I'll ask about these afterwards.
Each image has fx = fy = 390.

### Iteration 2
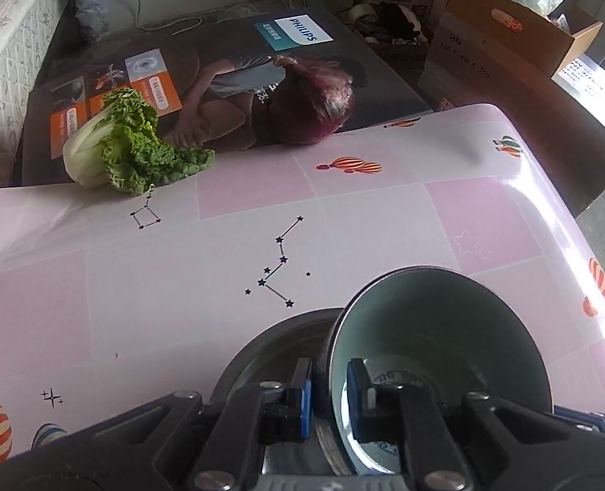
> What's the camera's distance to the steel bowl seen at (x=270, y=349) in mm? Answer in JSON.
{"value_mm": 216}
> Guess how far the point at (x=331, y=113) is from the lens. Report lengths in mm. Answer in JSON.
{"value_mm": 399}
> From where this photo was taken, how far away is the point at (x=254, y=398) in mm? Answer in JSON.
{"value_mm": 91}

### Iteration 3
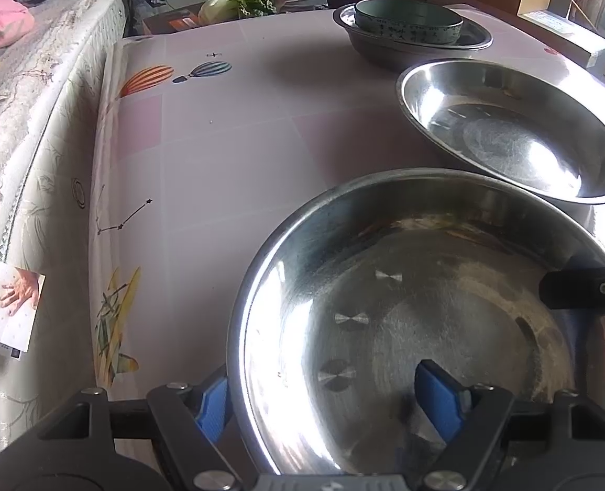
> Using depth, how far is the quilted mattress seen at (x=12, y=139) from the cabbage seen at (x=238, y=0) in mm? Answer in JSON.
{"value_mm": 445}

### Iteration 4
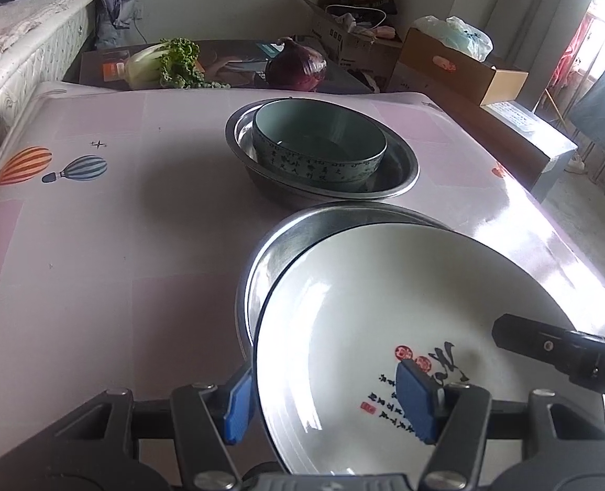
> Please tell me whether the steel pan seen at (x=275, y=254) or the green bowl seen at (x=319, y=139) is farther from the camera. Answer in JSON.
{"value": "green bowl"}

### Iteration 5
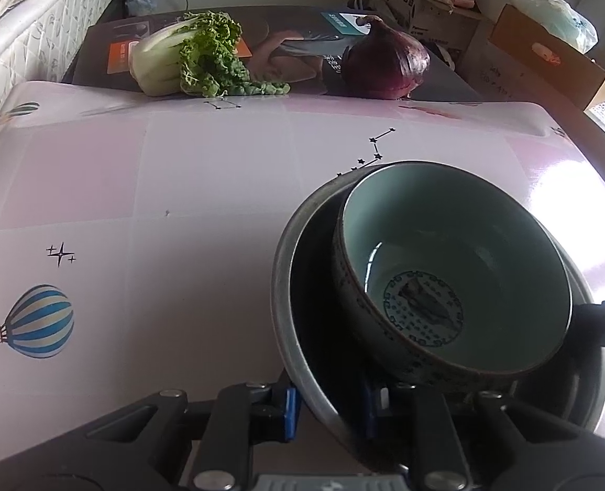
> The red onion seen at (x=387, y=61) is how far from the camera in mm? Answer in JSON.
{"value_mm": 378}
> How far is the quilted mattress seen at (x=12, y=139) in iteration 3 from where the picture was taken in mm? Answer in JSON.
{"value_mm": 265}
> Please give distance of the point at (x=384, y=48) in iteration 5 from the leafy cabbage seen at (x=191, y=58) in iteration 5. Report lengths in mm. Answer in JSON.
{"value_mm": 199}
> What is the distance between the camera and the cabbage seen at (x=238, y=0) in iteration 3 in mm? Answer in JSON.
{"value_mm": 551}
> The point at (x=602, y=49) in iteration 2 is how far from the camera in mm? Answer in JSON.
{"value_mm": 865}
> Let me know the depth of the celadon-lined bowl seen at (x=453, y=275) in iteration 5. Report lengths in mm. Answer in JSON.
{"value_mm": 195}
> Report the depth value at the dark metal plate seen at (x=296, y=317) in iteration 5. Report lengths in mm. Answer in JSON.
{"value_mm": 136}
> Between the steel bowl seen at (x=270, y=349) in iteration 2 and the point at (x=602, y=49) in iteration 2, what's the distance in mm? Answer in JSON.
{"value_mm": 1364}
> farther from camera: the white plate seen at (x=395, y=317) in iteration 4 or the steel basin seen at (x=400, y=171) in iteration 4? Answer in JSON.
{"value": "steel basin"}
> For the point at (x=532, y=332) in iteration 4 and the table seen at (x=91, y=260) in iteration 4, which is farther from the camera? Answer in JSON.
{"value": "table seen at (x=91, y=260) in iteration 4"}
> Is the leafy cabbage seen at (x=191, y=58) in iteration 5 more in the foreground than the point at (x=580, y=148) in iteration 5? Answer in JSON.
{"value": true}
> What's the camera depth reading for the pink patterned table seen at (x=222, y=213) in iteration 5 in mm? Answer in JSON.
{"value_mm": 224}
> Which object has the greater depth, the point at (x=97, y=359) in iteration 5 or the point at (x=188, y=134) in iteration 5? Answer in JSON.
{"value": "point at (x=188, y=134) in iteration 5"}
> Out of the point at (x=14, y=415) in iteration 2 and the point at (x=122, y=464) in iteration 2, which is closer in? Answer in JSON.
{"value": "point at (x=122, y=464) in iteration 2"}
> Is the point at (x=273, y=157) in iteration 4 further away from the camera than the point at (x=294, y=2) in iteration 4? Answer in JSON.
{"value": false}
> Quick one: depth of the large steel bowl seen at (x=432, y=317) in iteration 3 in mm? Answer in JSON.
{"value_mm": 175}
